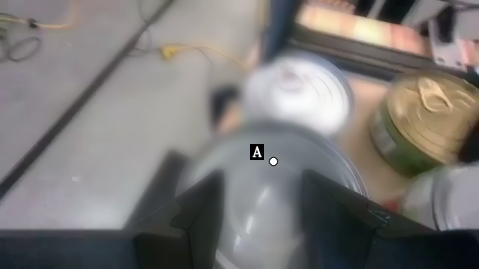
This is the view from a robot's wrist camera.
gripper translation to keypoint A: right: 0.2 in, up: 0.3 in, forward: 0.1 in
